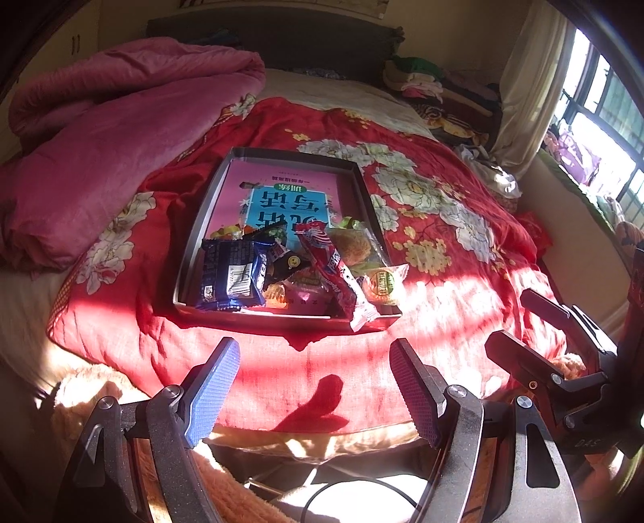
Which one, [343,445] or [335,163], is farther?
[335,163]

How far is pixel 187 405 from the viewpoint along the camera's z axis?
0.217 ft

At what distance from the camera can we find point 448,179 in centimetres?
54.4

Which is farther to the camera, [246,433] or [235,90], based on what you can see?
[235,90]

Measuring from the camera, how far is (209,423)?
74 mm

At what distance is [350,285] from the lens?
222 mm

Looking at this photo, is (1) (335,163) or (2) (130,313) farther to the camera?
(1) (335,163)

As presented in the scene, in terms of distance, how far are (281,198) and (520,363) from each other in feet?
1.129

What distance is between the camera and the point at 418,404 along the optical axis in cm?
8.0

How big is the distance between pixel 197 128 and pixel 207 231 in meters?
0.302

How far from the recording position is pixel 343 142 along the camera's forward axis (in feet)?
1.718

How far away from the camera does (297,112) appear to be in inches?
23.34

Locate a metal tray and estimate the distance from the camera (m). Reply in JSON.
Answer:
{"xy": [201, 225], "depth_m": 0.276}

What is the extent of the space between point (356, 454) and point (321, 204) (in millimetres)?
355

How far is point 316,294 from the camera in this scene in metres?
0.251

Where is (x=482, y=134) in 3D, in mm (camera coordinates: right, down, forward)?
(1261, -1079, 1354)

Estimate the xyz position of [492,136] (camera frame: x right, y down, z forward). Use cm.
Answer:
(133.1, -105.2, 131.4)

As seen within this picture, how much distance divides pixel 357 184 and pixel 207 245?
0.279 metres
